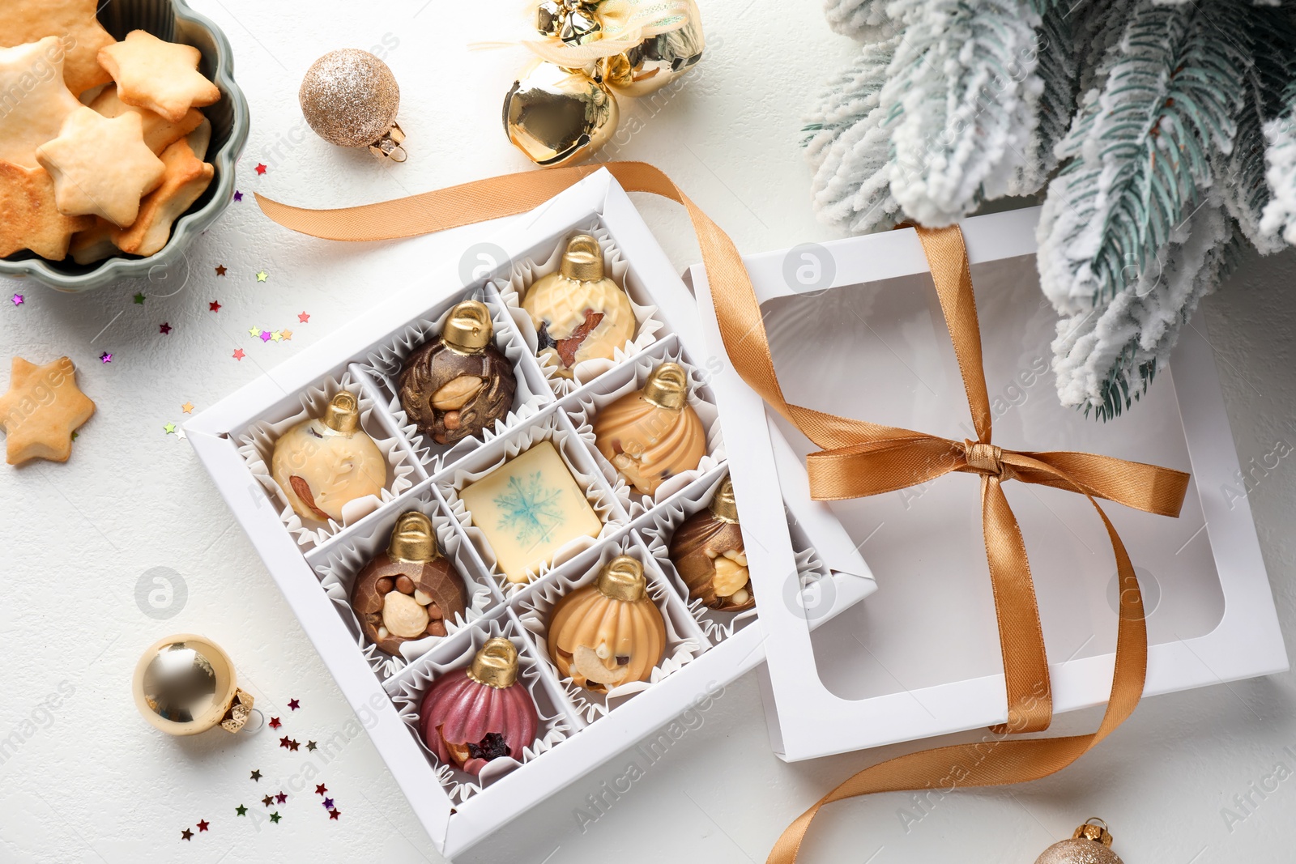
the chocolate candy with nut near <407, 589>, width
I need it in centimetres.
To grasp the chocolate candy with nut near <407, 589>, the gripper must open about 3.2 cm.
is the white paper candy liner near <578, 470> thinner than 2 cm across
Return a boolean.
False
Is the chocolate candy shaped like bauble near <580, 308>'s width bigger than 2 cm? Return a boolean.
True
